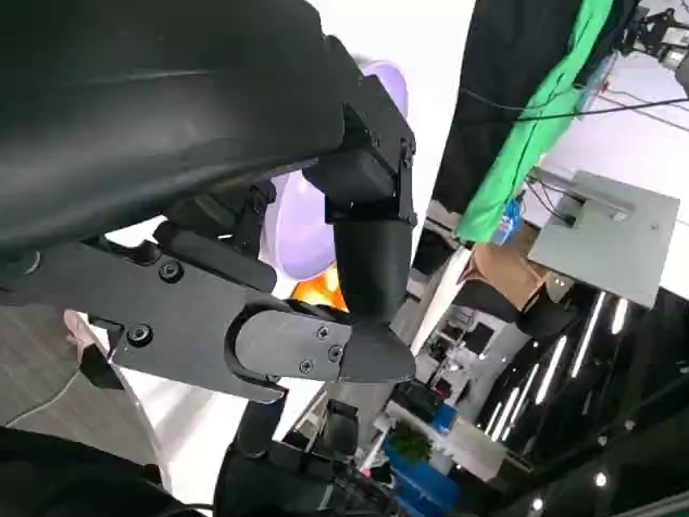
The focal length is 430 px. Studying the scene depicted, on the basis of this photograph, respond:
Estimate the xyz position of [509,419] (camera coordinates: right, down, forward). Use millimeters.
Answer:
(2157, 2126, 5533)

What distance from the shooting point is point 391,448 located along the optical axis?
5.859 metres

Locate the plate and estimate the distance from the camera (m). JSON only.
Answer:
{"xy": [292, 229], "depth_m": 0.383}

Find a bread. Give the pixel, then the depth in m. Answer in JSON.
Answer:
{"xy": [323, 289], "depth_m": 0.449}

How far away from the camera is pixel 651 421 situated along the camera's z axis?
3.646m

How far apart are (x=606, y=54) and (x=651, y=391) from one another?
402.6 cm

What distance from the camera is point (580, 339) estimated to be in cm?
516.7

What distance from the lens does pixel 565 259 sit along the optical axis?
125.6 cm

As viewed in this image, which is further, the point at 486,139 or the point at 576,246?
the point at 576,246

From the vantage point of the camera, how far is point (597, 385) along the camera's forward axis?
4792 millimetres

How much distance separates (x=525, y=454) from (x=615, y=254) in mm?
5066

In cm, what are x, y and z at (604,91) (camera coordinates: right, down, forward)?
(114.2, -73.6, 184.4)

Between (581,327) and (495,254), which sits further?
(581,327)

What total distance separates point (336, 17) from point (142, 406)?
0.306m

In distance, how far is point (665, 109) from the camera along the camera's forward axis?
5.764 feet

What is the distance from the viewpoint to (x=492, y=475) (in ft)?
17.975

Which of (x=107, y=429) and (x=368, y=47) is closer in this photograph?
(x=368, y=47)

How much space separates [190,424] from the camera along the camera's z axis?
15.35 inches

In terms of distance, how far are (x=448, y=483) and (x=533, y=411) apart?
4.897 ft
